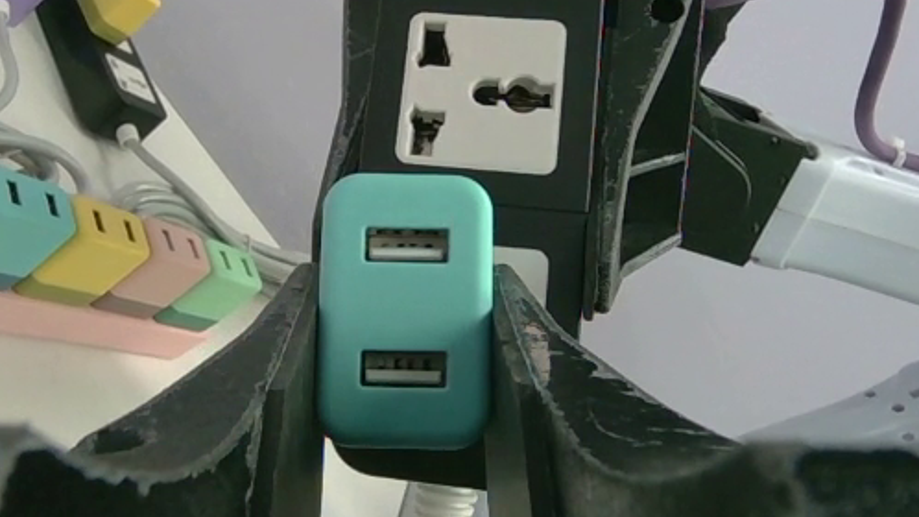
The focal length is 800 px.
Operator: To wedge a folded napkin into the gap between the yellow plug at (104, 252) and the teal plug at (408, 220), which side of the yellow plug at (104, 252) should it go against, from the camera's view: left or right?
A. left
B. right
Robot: B
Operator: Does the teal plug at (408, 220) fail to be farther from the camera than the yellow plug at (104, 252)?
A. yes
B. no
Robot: A
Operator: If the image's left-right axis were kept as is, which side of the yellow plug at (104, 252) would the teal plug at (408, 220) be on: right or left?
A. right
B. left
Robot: A
